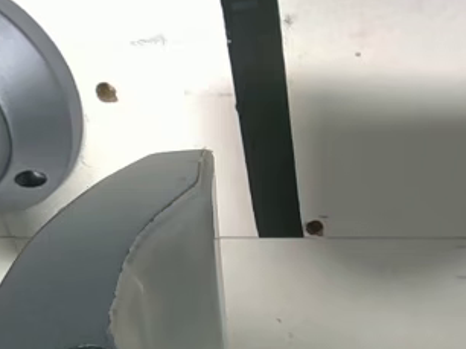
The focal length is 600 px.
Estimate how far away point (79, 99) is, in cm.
24.3
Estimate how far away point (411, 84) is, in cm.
21.1
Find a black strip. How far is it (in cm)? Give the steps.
Pixel: (253, 43)
Edge pixels: (228, 45), (282, 39)
Size in pixels = sqrt((282 - 228)^2 + (45 - 39)^2) = 54 px
True size: about 2.0 cm
Distance = focal length * true size / size in pixels = 600 * 2.0 / 54 = 22.2 cm
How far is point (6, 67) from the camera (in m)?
0.222
